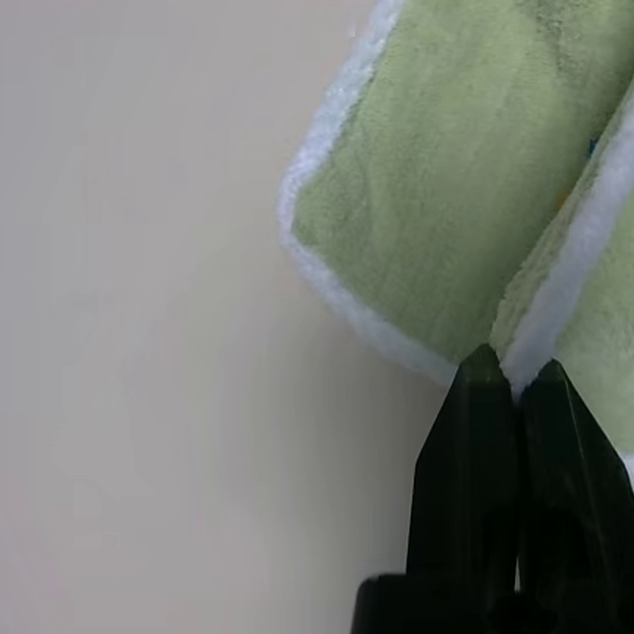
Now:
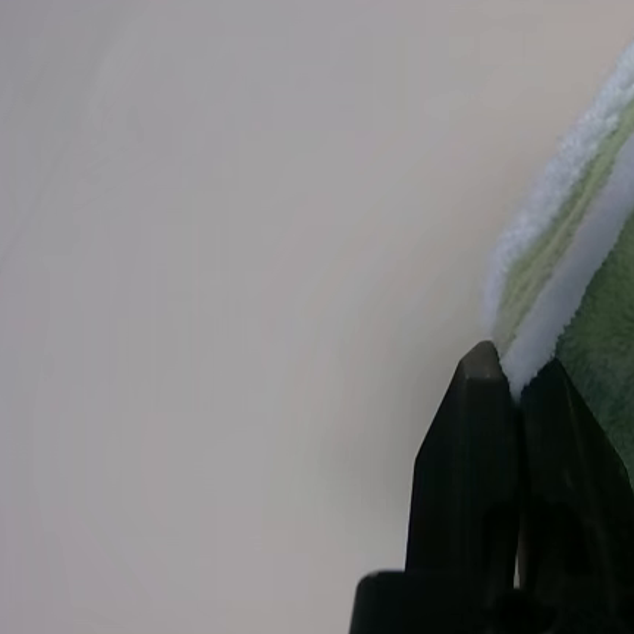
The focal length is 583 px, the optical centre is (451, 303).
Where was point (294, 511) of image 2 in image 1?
[150, 473]
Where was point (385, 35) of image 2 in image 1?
[157, 14]
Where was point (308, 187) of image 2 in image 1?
[105, 167]
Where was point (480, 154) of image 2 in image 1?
[268, 113]
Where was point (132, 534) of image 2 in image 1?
out of view
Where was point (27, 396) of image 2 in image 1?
out of view
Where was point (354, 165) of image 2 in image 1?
[149, 139]
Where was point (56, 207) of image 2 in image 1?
out of view
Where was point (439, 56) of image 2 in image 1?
[214, 29]
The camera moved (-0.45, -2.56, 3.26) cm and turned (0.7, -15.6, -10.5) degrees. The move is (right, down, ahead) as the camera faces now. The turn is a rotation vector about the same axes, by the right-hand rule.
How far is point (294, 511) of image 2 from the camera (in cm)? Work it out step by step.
In image 1: (150, 473)
Lens distortion: small
With the camera's turn undone = (150, 473) rotated by (-0.7, 15.6, 10.5) degrees = (306, 425)
Shift in y = 425 - 511 = -86 px
Pixels from centre = 425 - 303 = 122 px
Depth = (focal length * move down - pixels from centre * move ahead) / shift = (583 * (-2.56) - 122 * 3.26) / (-86) = (-1492.48 - 397.72) / (-86) = -1890.2 / (-86) = 22.0 cm
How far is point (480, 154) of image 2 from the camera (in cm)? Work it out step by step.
In image 1: (268, 113)
Lens distortion: small
With the camera's turn undone = (268, 113) rotated by (-0.7, 15.6, 10.5) degrees = (467, 113)
Shift in y = 113 - 154 = -41 px
Pixels from centre = 113 - 303 = -190 px
Depth = (focal length * move down - pixels from centre * move ahead) / shift = (583 * (-2.56) - (-190) * 3.26) / (-41) = (-1492.48 - (-619.4)) / (-41) = -873.08 / (-41) = 21.3 cm
